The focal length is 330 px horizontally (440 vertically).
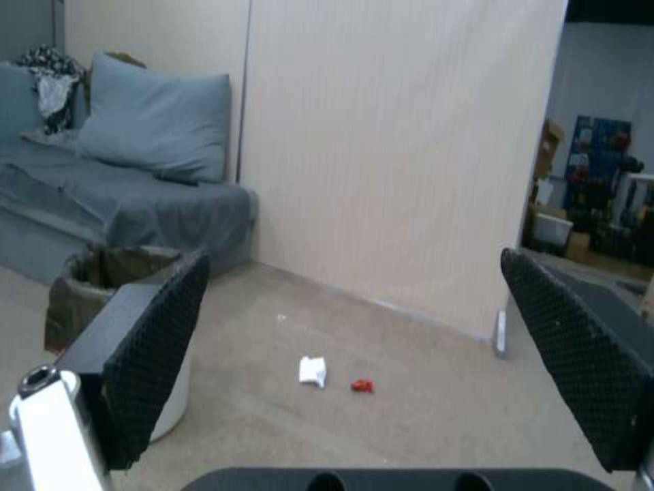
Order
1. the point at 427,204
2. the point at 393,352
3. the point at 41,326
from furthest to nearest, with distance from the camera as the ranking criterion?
the point at 427,204
the point at 393,352
the point at 41,326

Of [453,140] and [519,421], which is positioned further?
[453,140]

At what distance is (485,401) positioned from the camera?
1056mm

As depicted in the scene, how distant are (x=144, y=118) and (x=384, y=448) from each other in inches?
58.29

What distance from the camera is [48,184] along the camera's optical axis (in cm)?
105.1

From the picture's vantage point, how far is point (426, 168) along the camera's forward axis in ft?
4.816

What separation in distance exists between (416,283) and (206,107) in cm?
118.8

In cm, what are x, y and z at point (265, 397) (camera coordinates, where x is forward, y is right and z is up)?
(86.2, -16.0, -29.1)

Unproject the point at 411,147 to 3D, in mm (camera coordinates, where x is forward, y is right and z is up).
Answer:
(1473, 369, 329)

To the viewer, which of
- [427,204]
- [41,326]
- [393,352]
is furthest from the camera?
[427,204]

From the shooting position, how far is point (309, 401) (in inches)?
34.93

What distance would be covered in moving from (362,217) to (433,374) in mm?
644

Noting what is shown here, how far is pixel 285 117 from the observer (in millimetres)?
1621

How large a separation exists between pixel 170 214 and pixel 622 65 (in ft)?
17.561

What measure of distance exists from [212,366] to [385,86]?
110.7cm

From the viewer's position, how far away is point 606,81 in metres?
4.123

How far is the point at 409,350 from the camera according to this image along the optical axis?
126.3cm

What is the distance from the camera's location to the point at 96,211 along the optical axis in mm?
998

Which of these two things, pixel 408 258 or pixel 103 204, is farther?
pixel 408 258

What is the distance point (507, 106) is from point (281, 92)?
39.11 inches

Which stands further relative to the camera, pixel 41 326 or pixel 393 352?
pixel 393 352

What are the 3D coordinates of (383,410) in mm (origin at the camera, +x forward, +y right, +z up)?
(920, 156, -337)

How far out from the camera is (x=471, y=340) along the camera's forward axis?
145.5cm
